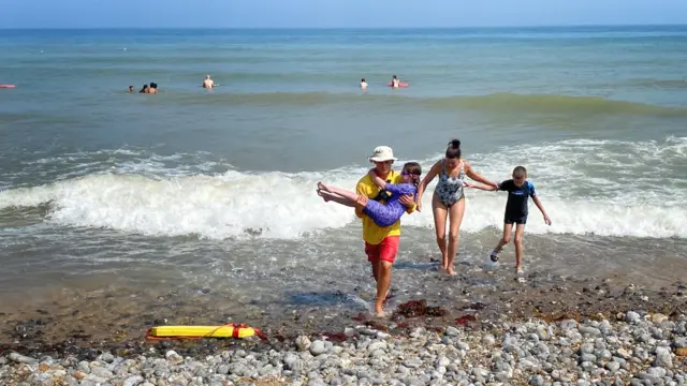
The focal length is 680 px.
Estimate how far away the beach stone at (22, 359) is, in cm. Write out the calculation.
Edge pixels: (8, 354), (37, 362)
Actual size ≈ 29.2 cm
Apparent size = √((37 - 8)² + (362 - 354)²) = 30 px
Distance from the camera = focal length · actual size / apparent size = 680 · 29.2 / 30 = 661.9 cm
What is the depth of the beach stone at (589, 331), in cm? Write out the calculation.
Edge pixels: (578, 328), (601, 333)
Actual size ≈ 24.8 cm
Apparent size = √((601 - 578)² + (333 - 328)²) = 24 px
Distance from the camera = focal length · actual size / apparent size = 680 · 24.8 / 24 = 702.7 cm
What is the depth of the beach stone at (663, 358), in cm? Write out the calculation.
Edge pixels: (662, 346), (662, 367)
Actual size ≈ 18.9 cm
Apparent size = 367 - 346 = 21 px
Distance from the camera = focal length · actual size / apparent size = 680 · 18.9 / 21 = 612.0 cm
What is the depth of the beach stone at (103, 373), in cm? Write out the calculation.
Edge pixels: (91, 371), (112, 373)
Actual size ≈ 19.7 cm
Apparent size = √((112 - 91)² + (373 - 371)²) = 21 px
Distance from the camera = focal length · actual size / apparent size = 680 · 19.7 / 21 = 637.9 cm
